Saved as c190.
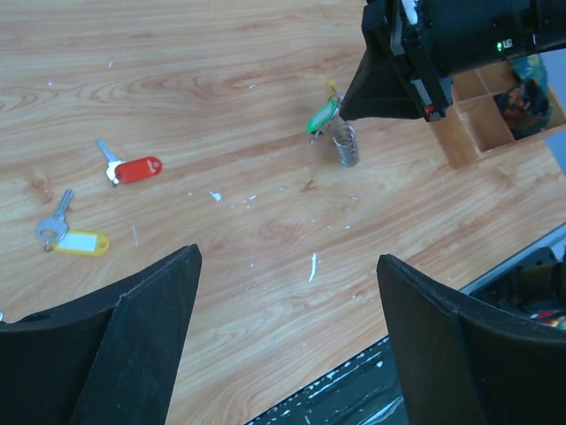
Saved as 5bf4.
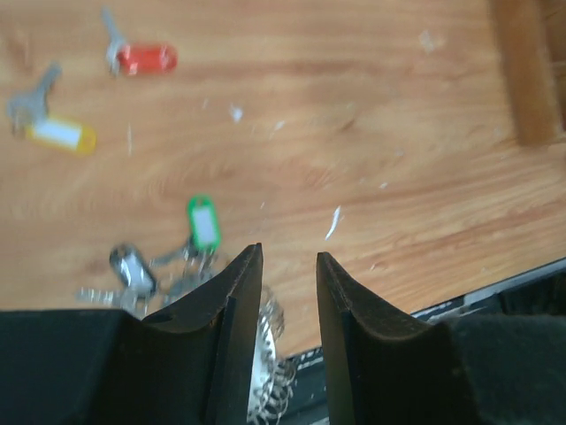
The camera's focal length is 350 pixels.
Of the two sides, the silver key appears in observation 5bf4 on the left.
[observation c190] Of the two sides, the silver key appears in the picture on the left.
